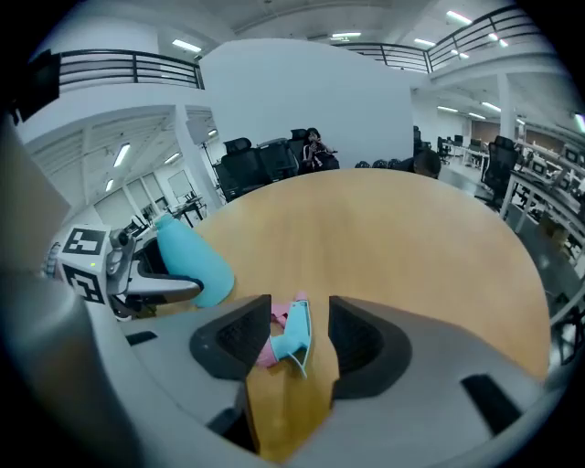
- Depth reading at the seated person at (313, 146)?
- 178.1 centimetres.
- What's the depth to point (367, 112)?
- 169.2 centimetres.
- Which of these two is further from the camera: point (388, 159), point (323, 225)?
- Point (388, 159).
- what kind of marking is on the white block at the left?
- it has black and white square markers on it, like the tags used for tracking.
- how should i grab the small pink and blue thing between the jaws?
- close the jaws gently around its middle so it doesn't get squashed or slip out.
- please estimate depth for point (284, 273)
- 20.4 centimetres.
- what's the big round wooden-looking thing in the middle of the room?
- a table
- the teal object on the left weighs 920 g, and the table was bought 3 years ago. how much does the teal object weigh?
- 920 g
